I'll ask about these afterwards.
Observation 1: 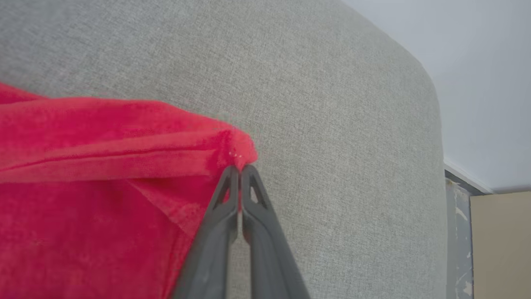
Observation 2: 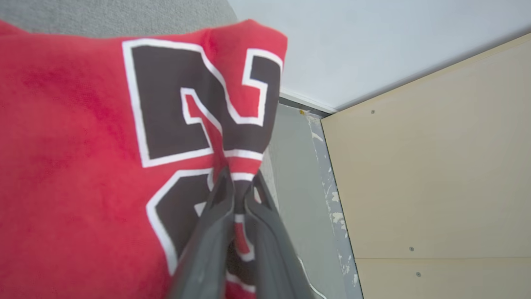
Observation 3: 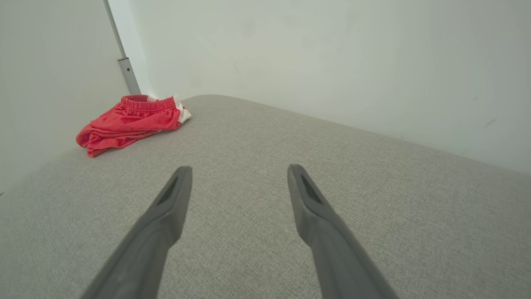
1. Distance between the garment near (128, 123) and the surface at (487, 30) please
582 millimetres
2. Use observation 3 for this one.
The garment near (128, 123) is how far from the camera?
395 millimetres
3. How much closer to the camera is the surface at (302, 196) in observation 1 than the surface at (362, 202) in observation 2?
749 millimetres
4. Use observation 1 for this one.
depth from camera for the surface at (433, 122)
330 millimetres
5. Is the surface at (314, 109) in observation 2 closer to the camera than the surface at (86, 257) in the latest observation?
No
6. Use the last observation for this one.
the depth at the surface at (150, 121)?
398 millimetres
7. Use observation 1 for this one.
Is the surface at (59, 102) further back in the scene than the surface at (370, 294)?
No
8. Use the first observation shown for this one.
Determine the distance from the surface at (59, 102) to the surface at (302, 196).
158 millimetres
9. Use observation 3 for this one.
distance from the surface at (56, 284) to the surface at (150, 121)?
263 millimetres
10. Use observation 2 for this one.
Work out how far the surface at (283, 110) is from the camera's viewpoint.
887 millimetres
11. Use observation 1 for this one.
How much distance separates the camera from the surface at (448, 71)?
509 millimetres
